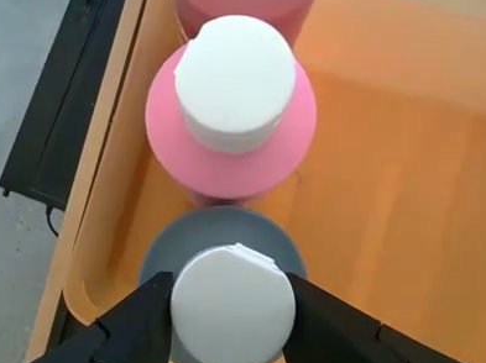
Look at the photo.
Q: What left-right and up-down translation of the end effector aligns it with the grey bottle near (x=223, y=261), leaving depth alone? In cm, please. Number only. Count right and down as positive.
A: -0.2, -1.7
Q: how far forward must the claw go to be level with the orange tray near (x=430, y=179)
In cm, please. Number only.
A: 13.7
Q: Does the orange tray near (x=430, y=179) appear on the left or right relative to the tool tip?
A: right
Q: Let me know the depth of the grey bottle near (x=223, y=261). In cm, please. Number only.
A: 8.9
